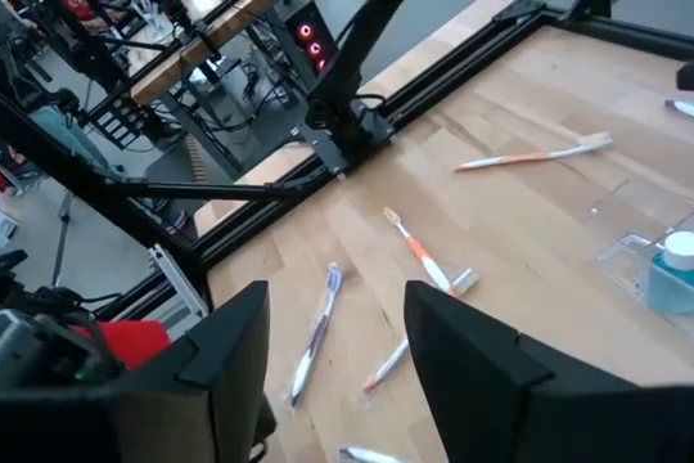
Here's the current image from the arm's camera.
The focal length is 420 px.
How far to the left or right of where the gripper is pointing is the small blue bottle at column 680, row 272?
(A) left: 28.4 cm (B) right: 28.4 cm
(B)

how far forward along the gripper's axis is the small blue bottle at column 680, row 272 relative to the finger tips
(A) 19.5 cm (B) 6.6 cm (C) 11.3 cm
(A)

If you want to line up with the white cap at column 685, row 245, is it a left or a right move?
(A) left (B) right
(B)

Would the hand remain short of the white cap at column 685, row 245 following a 30 cm forward move along its axis?
(A) No (B) Yes
(A)

